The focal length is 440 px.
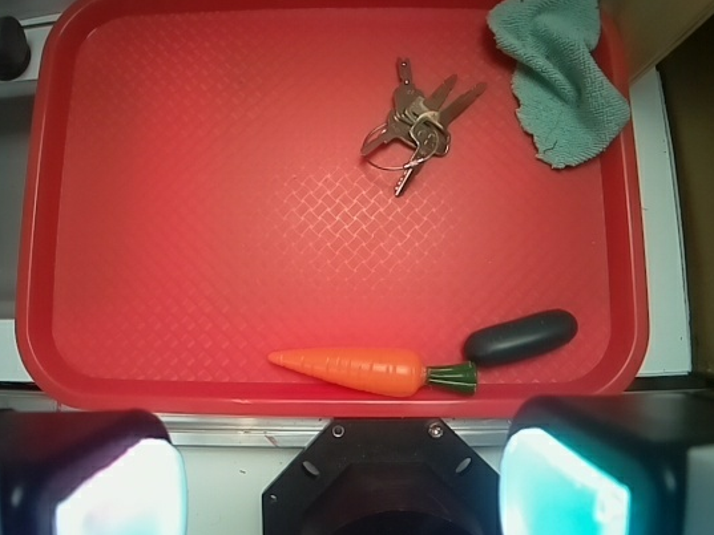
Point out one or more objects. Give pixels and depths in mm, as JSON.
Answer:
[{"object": "blue cloth", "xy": [563, 75], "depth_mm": 303}, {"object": "carrot", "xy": [367, 372], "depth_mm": 270}, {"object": "keys", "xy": [412, 128], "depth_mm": 307}, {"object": "dark oval toy", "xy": [520, 336], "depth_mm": 278}]

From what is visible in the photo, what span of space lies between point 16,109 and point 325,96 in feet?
0.815

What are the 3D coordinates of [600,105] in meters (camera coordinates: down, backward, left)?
(-0.107, -0.291, -0.160)

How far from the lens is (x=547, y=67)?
0.992 ft

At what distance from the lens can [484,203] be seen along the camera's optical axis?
0.308m

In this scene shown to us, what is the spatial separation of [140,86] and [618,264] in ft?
1.186

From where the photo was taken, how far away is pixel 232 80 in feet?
1.033

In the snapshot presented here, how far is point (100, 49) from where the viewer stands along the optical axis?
0.315 metres

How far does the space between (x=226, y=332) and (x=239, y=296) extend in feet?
0.085

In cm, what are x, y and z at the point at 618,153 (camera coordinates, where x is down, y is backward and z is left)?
(-7.7, -29.7, -17.6)

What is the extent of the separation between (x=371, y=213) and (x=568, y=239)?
5.36 inches

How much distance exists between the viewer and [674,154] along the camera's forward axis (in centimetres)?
31.4

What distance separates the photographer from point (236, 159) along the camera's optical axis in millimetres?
307

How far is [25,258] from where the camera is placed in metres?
0.282

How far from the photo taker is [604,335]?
298 mm
